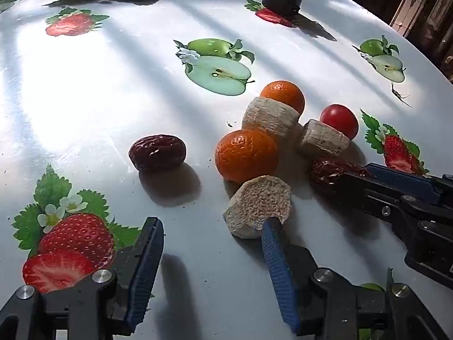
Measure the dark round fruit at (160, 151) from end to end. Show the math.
True size ≈ 3.2 cm
Edge pixels: (129, 158), (185, 147)
Apparent size = sqrt((185 - 129)^2 + (158 - 147)^2) = 57 px
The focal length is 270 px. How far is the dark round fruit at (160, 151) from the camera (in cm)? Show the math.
Distance from the camera = focal length * true size / apparent size = 270 * 3.2 / 57 = 15.2 cm
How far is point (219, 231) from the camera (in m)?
0.142
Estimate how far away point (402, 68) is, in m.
0.308
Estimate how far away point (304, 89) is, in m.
0.238
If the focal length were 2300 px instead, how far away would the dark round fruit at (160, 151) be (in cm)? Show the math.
Distance from the camera = focal length * true size / apparent size = 2300 * 3.2 / 57 = 129.1 cm
